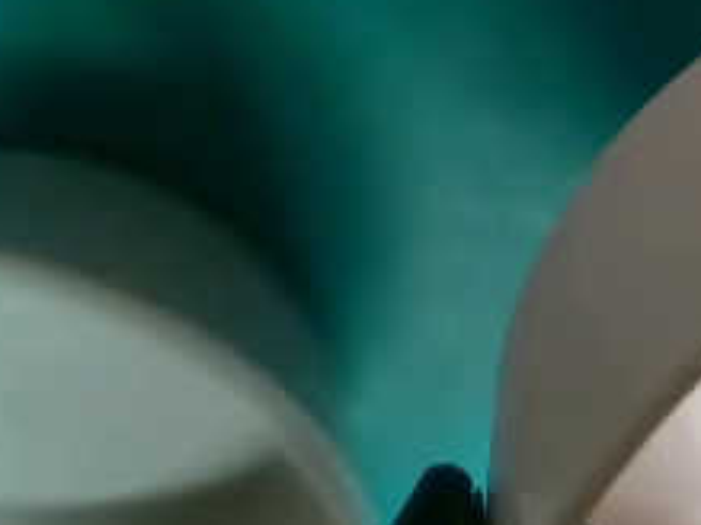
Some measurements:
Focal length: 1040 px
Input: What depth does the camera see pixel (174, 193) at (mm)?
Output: ~166mm
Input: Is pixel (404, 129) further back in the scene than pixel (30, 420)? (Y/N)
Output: N
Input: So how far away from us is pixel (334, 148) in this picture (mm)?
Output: ~159mm
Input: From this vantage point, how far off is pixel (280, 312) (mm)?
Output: ~169mm
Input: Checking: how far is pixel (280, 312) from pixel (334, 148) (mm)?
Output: ~28mm
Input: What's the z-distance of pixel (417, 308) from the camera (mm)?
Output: ~175mm
